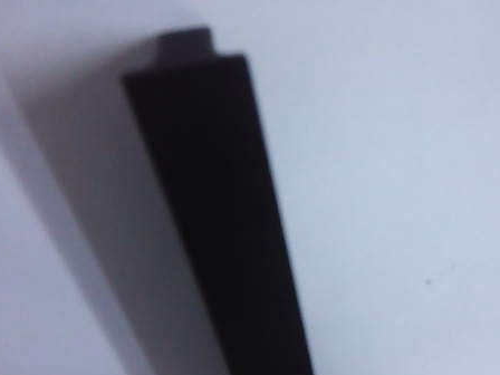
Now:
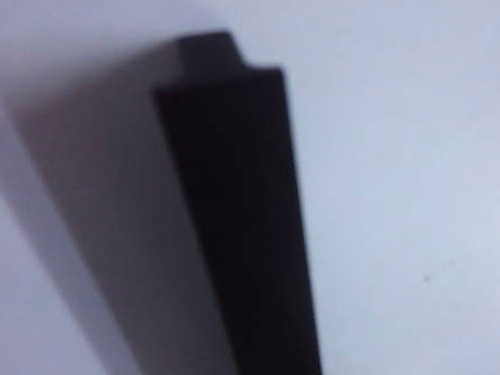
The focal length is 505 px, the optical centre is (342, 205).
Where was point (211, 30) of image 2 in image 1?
moved
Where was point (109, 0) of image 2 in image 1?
out of view
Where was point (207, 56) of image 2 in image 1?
on the gripper
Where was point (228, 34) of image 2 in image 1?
moved
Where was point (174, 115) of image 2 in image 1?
on the gripper
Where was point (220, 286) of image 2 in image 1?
on the gripper
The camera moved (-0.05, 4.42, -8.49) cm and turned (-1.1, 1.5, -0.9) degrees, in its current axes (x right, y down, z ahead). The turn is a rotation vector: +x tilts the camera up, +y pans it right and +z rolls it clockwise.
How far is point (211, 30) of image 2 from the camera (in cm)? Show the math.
In image 1: it moved, so can't triangulate
Depth by eye ≈ 6.3 cm
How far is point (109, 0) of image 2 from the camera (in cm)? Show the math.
In image 1: out of view, so can't triangulate
Depth by eye ≈ 5.8 cm
